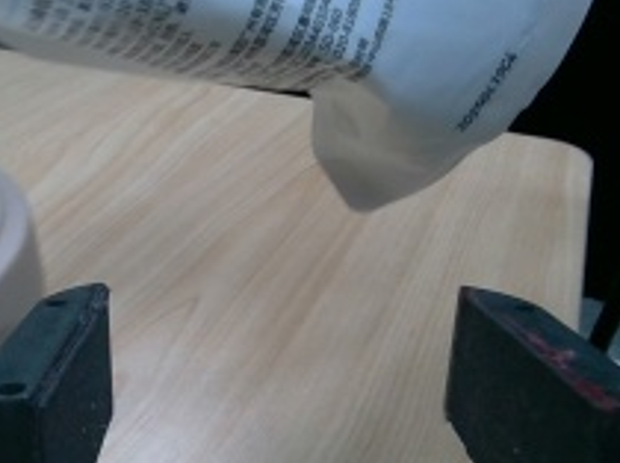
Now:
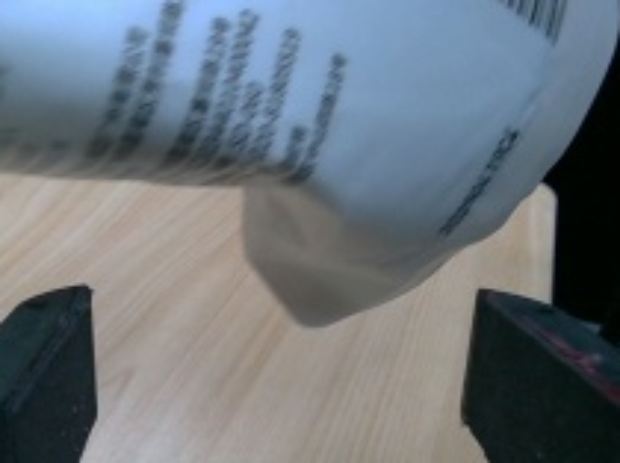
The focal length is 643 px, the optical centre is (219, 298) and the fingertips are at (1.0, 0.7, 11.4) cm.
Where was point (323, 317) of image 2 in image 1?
[368, 202]
